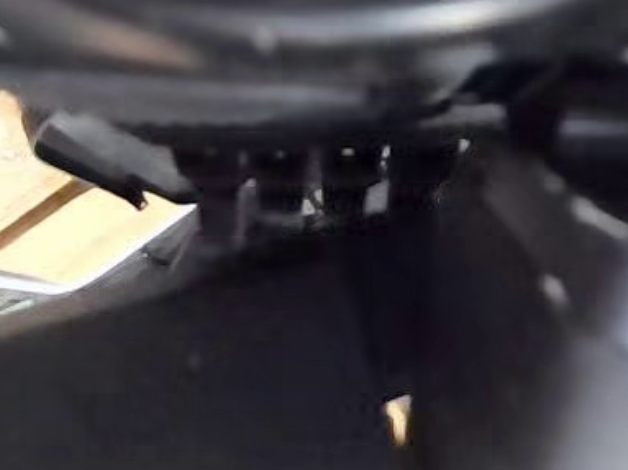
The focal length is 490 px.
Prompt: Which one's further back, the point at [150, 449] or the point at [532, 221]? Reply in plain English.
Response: The point at [150, 449] is further away.

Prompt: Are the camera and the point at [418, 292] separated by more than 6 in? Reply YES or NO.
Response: NO

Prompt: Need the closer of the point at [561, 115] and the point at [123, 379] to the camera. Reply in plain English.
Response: The point at [561, 115] is the nearer one.

